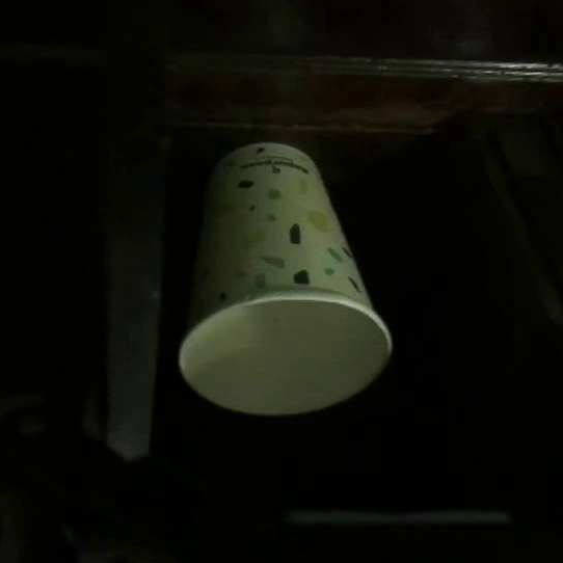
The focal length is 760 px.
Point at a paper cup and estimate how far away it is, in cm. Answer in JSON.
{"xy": [287, 341], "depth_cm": 31.3}
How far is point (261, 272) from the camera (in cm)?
31.3
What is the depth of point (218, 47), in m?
0.351
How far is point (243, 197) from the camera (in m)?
0.356
